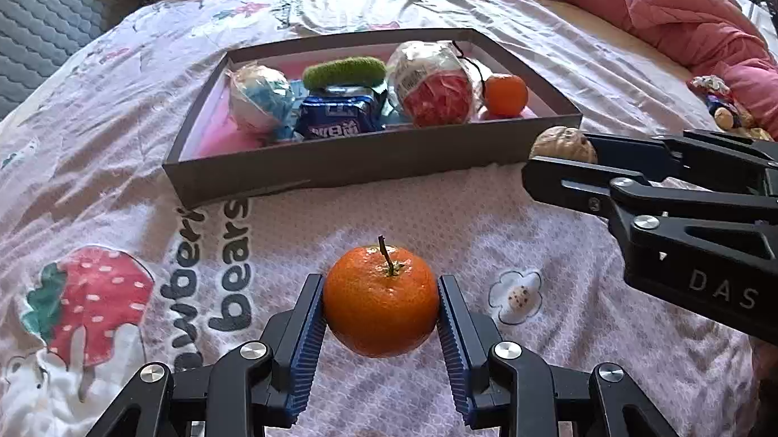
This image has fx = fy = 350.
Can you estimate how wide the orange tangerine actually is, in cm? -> 3.7 cm.
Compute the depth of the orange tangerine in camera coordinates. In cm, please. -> 9.7 cm.
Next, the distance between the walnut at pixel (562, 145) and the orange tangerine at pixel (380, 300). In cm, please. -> 9.9 cm.
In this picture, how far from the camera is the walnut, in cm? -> 13.2 cm.
